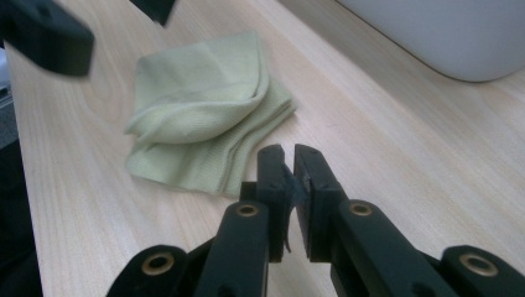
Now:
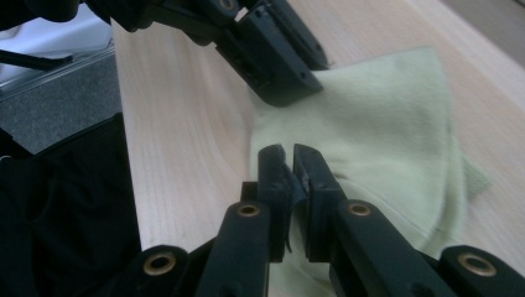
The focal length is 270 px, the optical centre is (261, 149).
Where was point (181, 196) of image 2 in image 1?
[56, 140]
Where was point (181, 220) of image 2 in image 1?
[56, 156]
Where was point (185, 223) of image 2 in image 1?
[58, 157]
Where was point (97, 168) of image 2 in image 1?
[13, 160]
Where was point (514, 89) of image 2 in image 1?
[286, 29]
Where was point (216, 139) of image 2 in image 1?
[83, 98]
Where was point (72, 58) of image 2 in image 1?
[7, 91]
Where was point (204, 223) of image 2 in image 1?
[73, 154]
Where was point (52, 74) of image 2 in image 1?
out of view
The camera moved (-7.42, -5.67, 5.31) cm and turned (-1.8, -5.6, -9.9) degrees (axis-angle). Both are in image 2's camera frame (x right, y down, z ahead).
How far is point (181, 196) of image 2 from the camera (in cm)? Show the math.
Match in image 1: (56, 140)
Lens distortion: small
Without the rotation = (56, 140) rotated by (1.8, 5.6, 9.9) degrees = (99, 102)
Shift in y = 102 - 196 = -94 px
Pixels from centre = 102 - 149 = -47 px
Depth = (focal length · move down - pixels from centre · move ahead) / shift = (270 · (-5.67) - (-47) · 5.31) / (-94) = (-1530.9 - (-249.57)) / (-94) = -1281.33 / (-94) = 13.6 cm
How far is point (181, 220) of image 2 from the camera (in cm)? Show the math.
Match in image 1: (56, 156)
Lens distortion: small
Without the rotation = (56, 156) rotated by (1.8, 5.6, 9.9) degrees = (97, 116)
Shift in y = 116 - 220 = -104 px
Pixels from centre = 116 - 149 = -33 px
Depth = (focal length · move down - pixels from centre · move ahead) / shift = (270 · (-5.67) - (-33) · 5.31) / (-104) = (-1530.9 - (-175.23)) / (-104) = -1355.67 / (-104) = 13.0 cm
